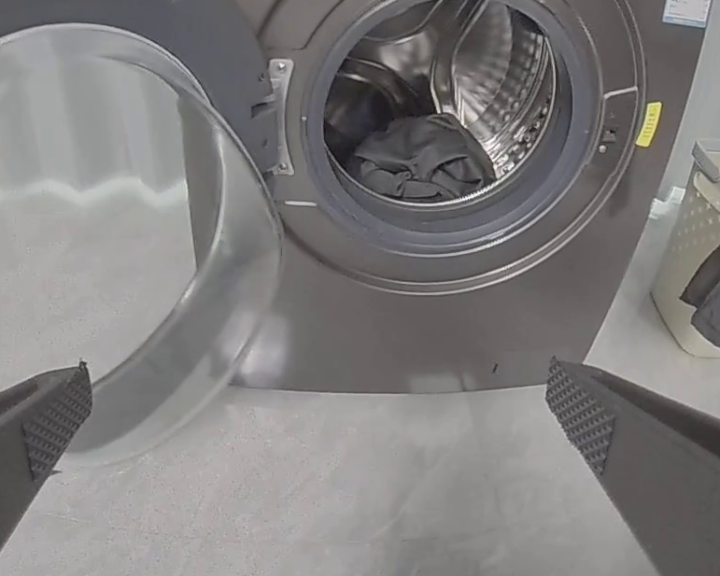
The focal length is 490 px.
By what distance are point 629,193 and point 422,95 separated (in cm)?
36.4

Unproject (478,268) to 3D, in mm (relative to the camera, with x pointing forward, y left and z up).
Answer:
(639, -154, 22)

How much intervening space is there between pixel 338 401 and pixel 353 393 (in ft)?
0.09

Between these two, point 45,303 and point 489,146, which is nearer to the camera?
point 45,303

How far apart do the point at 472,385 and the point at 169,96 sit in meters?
0.65

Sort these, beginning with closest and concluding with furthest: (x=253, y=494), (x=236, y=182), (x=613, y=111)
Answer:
(x=236, y=182) → (x=613, y=111) → (x=253, y=494)

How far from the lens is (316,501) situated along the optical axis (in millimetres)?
671

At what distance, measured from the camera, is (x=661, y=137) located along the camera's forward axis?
0.53m

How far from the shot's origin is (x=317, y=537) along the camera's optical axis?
0.64 metres

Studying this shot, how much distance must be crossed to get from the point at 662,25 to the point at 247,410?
0.76 meters

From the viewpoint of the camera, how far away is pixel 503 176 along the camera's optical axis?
638 mm

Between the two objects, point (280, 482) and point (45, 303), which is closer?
point (45, 303)

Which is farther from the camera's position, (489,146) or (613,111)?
(489,146)

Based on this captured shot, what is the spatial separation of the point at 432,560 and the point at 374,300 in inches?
13.81

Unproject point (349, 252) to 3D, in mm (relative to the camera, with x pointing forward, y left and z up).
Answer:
(609, 13, 43)

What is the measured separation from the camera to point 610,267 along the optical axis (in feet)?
2.16

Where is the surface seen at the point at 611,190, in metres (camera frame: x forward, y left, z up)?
(0.573, -0.317, 0.105)

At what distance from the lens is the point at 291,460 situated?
0.71 meters

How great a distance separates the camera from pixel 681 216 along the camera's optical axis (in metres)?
0.88

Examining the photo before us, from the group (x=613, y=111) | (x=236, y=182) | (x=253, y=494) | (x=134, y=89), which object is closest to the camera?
(x=134, y=89)

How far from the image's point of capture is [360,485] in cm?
69.7

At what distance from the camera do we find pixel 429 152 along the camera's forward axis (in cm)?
65.6

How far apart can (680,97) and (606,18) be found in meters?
0.15
